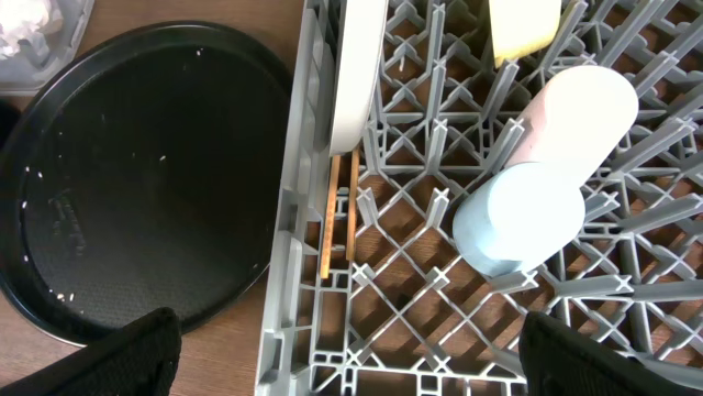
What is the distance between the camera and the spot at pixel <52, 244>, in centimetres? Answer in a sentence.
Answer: Looking through the camera, the spot at pixel <52, 244> is about 37.6 cm away.
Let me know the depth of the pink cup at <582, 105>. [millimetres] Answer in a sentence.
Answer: Looking through the camera, the pink cup at <582, 105> is about 227 mm away.
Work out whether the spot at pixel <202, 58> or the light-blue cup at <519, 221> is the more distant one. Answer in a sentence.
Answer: In this photo, of the spot at pixel <202, 58> and the light-blue cup at <519, 221>, the more distant one is the spot at pixel <202, 58>.
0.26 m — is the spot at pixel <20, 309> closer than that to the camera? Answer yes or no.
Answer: No
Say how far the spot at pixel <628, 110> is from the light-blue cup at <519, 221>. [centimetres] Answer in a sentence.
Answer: The spot at pixel <628, 110> and the light-blue cup at <519, 221> are 10.0 cm apart.
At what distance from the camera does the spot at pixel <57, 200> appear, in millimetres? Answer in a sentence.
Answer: The spot at pixel <57, 200> has a depth from the camera of 393 mm.
